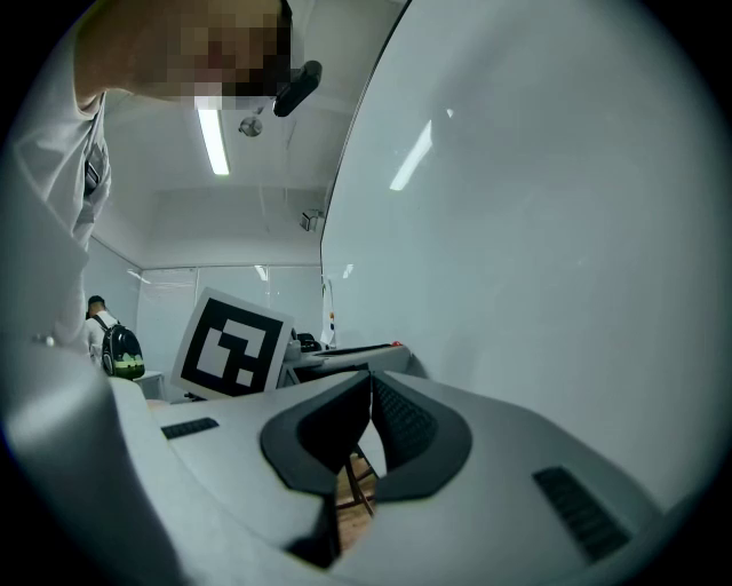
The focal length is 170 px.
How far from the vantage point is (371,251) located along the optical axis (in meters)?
0.285

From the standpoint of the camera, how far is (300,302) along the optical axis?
8.924 feet

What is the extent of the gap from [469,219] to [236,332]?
0.174 m

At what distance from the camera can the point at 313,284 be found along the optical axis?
285.7 centimetres

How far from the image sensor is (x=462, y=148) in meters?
0.103

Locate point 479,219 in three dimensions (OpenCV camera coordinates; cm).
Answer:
(7.8, -5.0, 10.4)

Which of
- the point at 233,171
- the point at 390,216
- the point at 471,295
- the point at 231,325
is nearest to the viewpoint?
the point at 231,325

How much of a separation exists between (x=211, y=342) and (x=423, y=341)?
178 mm

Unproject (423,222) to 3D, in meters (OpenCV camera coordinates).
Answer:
(0.054, -0.067, 0.160)

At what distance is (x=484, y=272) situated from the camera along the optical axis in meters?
0.105

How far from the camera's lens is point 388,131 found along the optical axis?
19.6cm

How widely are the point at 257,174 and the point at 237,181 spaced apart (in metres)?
0.406

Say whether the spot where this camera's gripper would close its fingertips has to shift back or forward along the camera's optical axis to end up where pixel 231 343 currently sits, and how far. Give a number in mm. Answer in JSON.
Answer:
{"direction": "back", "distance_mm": 21}

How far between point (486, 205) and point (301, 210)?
3.457 m

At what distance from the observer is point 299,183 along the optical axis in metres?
2.534

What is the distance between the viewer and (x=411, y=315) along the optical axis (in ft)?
0.624

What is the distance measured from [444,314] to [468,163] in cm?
12.4

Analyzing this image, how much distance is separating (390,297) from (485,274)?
0.139 m

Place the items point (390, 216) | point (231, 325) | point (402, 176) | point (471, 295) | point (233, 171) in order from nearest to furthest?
point (231, 325), point (471, 295), point (402, 176), point (390, 216), point (233, 171)

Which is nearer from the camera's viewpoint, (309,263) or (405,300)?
(405,300)

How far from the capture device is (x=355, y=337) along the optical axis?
0.402m

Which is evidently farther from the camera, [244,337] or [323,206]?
[323,206]

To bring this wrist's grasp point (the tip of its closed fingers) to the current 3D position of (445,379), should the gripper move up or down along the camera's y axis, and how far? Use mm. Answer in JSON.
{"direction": "down", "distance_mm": 29}

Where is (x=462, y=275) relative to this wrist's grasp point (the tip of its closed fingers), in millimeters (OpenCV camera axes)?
(79, -65, 17)

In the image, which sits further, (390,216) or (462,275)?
(390,216)

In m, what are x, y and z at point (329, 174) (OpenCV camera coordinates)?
(-0.626, -1.884, 2.462)

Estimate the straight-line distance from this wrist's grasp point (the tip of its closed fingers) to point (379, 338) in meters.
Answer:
0.173
